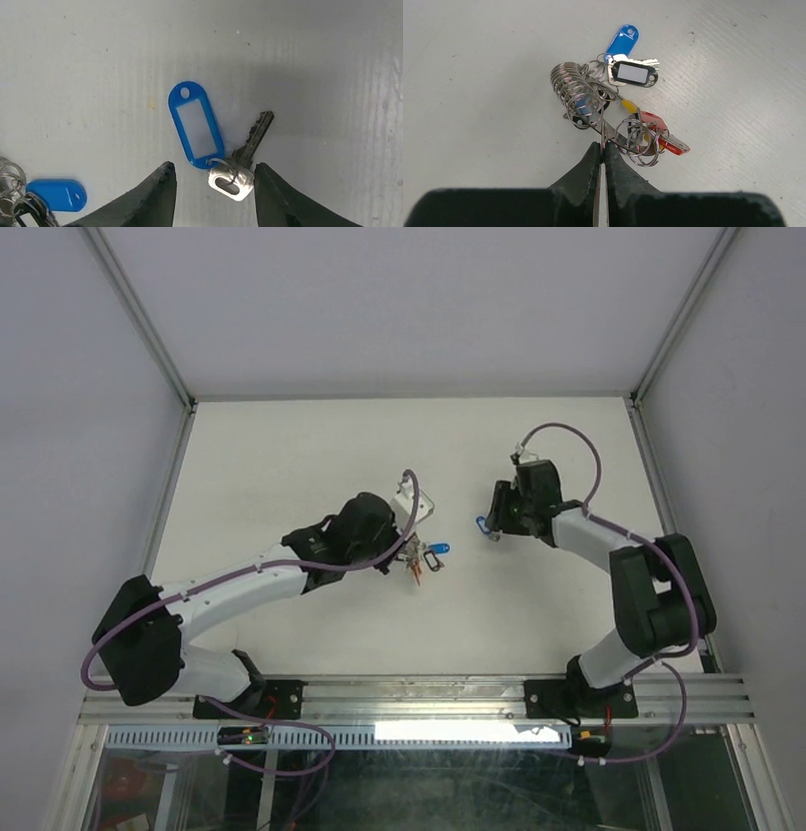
### Which direction, left or right, aligns the end effector with the blue tag at (195, 125)?
For the blue tag at (195, 125), it's left.

### How far forward must the end effector still travel before its fingertips draw even with the blue tag at (195, 125)?
33 millimeters ahead.

